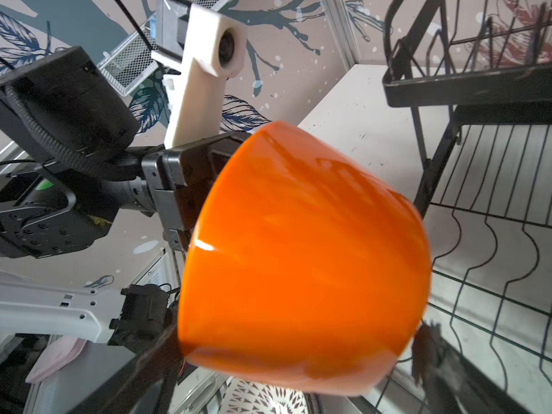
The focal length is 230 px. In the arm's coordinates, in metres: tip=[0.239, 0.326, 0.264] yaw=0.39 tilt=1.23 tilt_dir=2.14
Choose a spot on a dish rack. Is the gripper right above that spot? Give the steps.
Dish rack: pixel (547, 128)
Spot straight below the gripper: (296, 336)
Offset right in the picture ≈ 0.264 m
Offset up in the picture ≈ 0.243 m
Picture right, in the arm's axes = (cos(yaw), sin(yaw)) = (cos(0.39), sin(0.39)) = (0.925, 0.380)
Picture up, in the arm's axes = (-sin(yaw), cos(yaw)) = (-0.380, 0.925)
Move = offset right × picture right + offset up × picture up = 0.264 × (0.925, 0.380) + 0.243 × (-0.380, 0.925) = (0.152, 0.325) m
Target = tip + move = (0.239, 0.326) + (0.152, 0.325) = (0.391, 0.651) m
Distance to move = √(0.152² + 0.325²) = 0.359 m
Lined up (within 0.02 m)? 0.359 ≥ 0.02, so no
